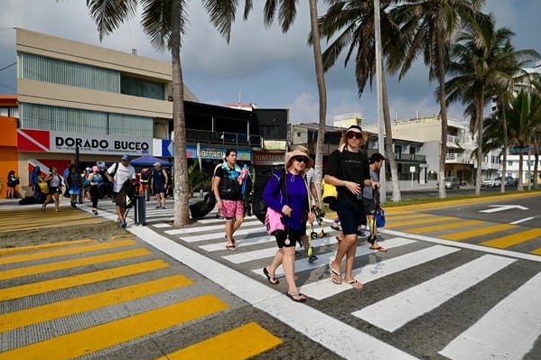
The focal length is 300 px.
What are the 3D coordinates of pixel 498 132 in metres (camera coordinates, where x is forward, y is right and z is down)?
(27.66, 20.82, -4.38)

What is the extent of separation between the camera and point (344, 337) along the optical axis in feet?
8.66

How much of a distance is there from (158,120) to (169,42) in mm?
16160

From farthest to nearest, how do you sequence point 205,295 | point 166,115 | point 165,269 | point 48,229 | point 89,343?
point 166,115, point 48,229, point 165,269, point 205,295, point 89,343

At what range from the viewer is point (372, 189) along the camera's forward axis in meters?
5.80

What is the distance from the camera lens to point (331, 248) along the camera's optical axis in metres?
5.76

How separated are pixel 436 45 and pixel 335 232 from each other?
1403 cm

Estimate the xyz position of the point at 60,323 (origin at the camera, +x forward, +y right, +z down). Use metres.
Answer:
(2.83, -1.99, 1.36)

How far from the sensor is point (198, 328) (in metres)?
2.76

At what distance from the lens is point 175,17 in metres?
7.96

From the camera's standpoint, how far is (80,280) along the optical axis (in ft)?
13.0

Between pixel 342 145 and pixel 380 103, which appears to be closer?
pixel 342 145

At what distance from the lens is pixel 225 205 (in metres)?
5.44

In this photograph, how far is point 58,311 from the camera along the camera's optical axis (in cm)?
307

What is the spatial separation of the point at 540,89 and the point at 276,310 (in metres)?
34.5

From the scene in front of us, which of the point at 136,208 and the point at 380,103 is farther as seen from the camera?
the point at 380,103

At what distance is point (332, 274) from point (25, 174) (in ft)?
70.0

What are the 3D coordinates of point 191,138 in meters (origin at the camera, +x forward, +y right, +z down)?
(24.47, -6.49, -3.39)

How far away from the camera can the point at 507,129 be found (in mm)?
27229

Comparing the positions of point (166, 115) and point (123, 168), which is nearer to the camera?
point (123, 168)

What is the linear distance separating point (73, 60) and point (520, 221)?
24877 millimetres

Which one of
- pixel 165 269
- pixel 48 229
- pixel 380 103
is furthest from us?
pixel 380 103

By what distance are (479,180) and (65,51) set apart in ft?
97.5
